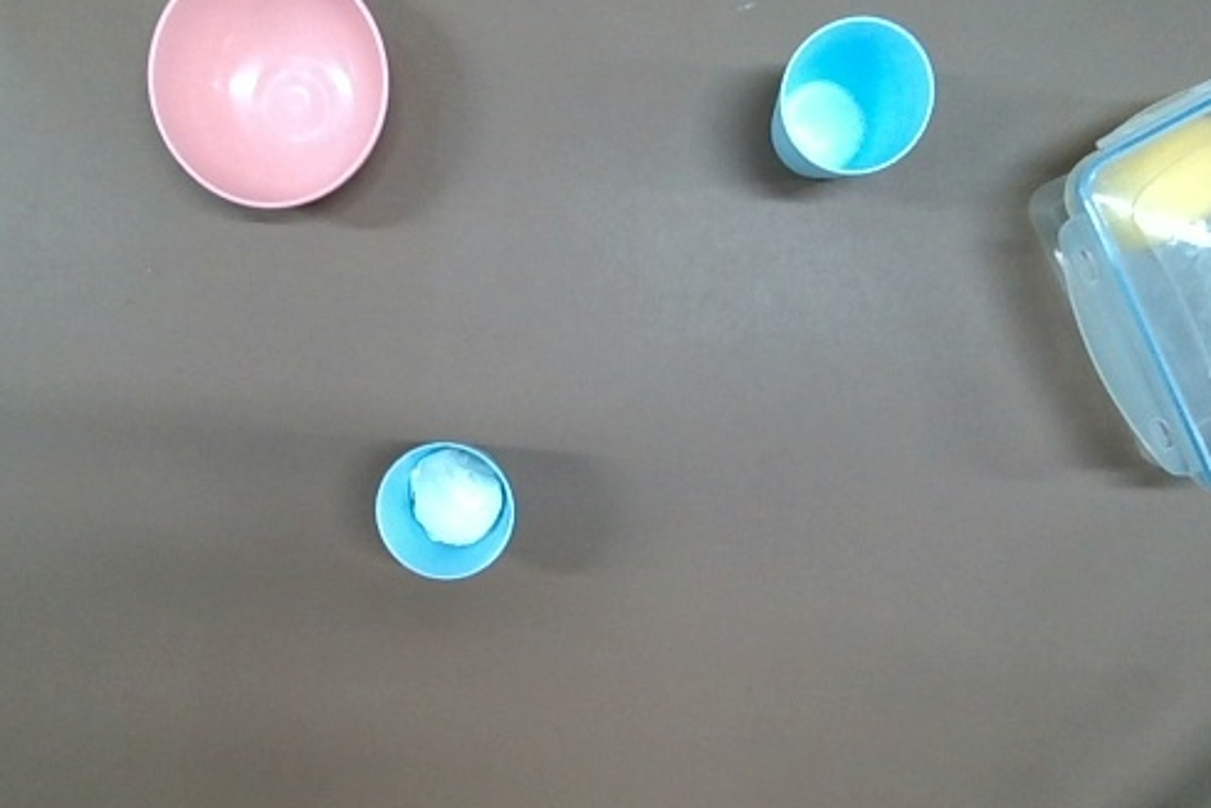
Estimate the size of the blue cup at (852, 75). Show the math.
True span ≈ 8.5 cm
Edge pixels: (852, 18), (852, 174)
Span in the image = 174 - 18 = 156 px
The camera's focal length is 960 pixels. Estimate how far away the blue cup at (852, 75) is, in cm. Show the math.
Depth = focal length × true span / span in the image = 960 × 8.5 / 156 = 52.3 cm
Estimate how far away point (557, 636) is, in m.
0.622
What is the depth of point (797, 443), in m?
0.590
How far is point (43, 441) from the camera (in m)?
0.619
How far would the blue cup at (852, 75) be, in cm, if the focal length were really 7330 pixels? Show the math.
Depth = focal length × true span / span in the image = 7330 × 8.5 / 156 = 399.4 cm
